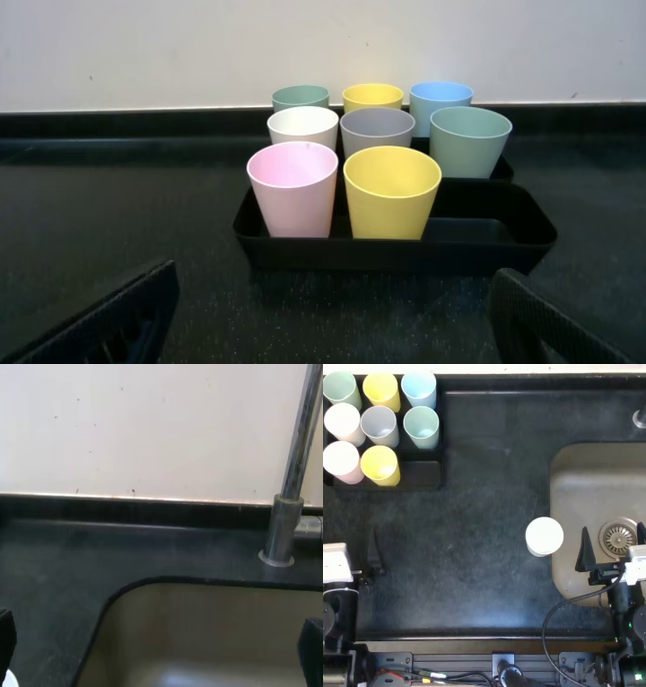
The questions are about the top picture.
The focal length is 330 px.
### Determine the physical width of the pink cup seen at 293,190. In centimeters, please. A rough figure will do. Tell me briefly.
The width of the pink cup seen at 293,190 is 7 cm.

### Give the depth of the pink cup seen at 293,190 relative to the camera. In centimeters, please. A rough figure will do. Tell me briefly.
Measured from the camera, the pink cup seen at 293,190 is 25 cm away.

